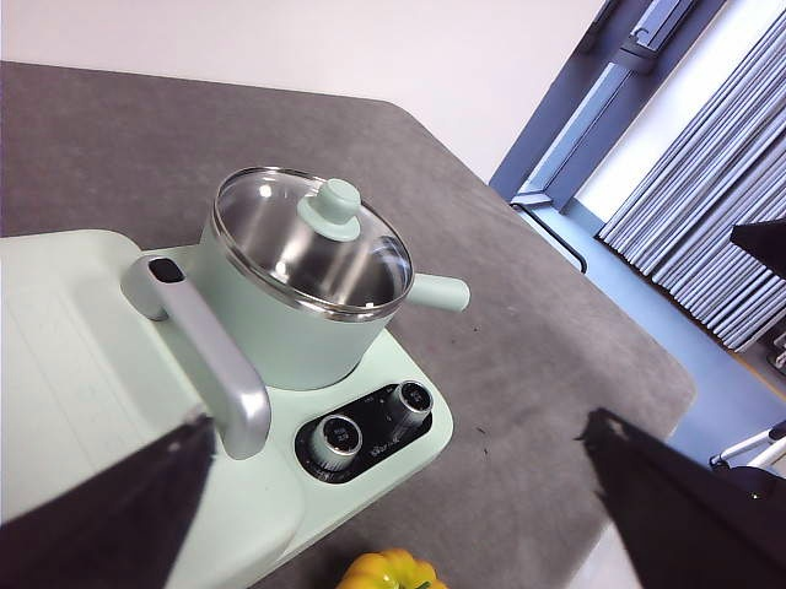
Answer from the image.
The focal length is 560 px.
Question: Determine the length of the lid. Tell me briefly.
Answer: Tip to tip, the lid measures about 15.3 cm.

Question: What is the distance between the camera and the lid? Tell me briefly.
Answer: The camera is separated from the lid by 39.8 cm.

